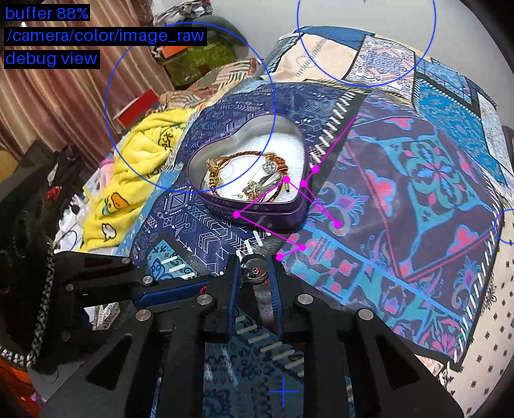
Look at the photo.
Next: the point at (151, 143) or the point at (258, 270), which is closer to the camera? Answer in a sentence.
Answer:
When the point at (151, 143) and the point at (258, 270) are compared by distance to the camera, the closer is the point at (258, 270).
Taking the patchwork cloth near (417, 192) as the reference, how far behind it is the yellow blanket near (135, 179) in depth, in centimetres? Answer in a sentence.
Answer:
From the viewpoint, the yellow blanket near (135, 179) is farther than the patchwork cloth near (417, 192) by approximately 26.4 centimeters.
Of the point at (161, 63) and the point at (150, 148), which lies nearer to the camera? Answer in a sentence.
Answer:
Comparing how far the point at (161, 63) and the point at (150, 148) are from the camera, the nearer is the point at (150, 148).
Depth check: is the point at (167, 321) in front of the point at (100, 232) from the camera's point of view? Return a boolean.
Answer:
true
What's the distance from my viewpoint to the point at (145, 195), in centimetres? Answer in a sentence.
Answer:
The point at (145, 195) is at a depth of 36.6 centimeters.
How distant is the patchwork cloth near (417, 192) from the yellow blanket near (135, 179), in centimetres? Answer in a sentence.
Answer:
The 3D distance between the yellow blanket near (135, 179) and the patchwork cloth near (417, 192) comes to 47.1 centimeters.
